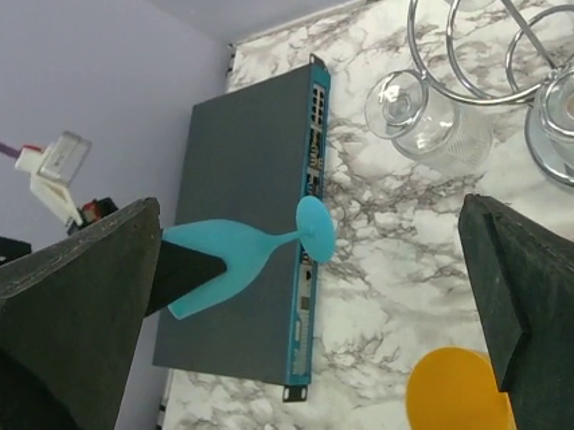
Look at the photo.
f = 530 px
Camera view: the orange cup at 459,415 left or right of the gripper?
Right
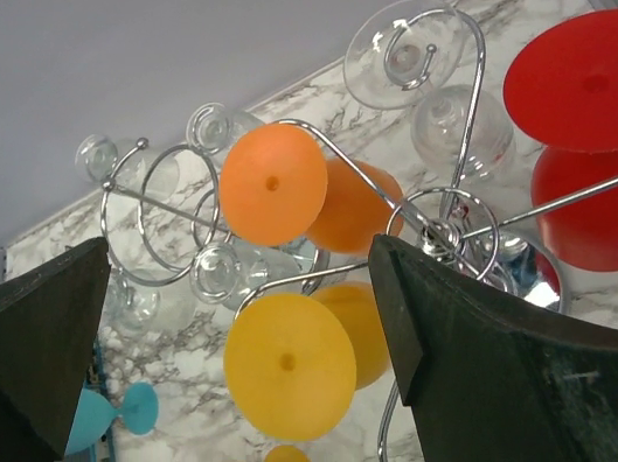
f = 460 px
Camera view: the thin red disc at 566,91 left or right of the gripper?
Right
